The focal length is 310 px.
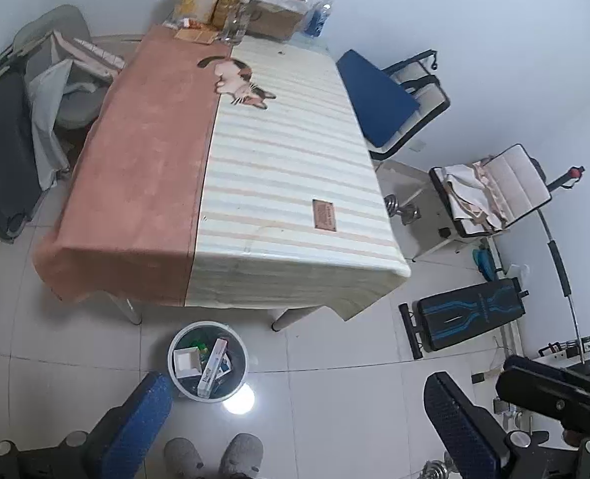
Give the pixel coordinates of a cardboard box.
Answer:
(276, 15)

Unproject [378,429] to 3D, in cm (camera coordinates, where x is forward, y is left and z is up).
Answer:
(119.6, -39.9, -88.0)

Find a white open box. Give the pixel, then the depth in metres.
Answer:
(187,362), 0.850 metres

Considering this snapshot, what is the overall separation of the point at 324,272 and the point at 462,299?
1.383m

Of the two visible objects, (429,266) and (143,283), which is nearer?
(143,283)

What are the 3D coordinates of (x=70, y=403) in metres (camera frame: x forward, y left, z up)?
(0.819, 0.882, -0.593)

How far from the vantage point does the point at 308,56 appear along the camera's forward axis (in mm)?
1074

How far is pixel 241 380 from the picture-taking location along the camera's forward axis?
868 mm

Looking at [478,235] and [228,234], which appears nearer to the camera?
[228,234]

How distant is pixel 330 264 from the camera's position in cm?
62.3

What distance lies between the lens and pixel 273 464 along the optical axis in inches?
38.53

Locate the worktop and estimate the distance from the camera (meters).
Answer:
(294, 156), 0.733 meters

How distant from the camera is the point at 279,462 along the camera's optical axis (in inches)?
38.96

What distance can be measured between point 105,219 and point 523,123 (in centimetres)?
238.3

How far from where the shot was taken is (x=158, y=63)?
2.515 ft

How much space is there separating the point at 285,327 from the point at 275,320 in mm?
86

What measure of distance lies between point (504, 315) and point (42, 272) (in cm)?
226.1

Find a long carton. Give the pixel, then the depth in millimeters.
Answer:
[214, 368], 878 millimeters

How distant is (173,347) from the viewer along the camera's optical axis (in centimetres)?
84.6

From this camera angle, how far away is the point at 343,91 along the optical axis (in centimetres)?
100.9

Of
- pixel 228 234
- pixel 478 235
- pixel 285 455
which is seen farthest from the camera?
pixel 478 235
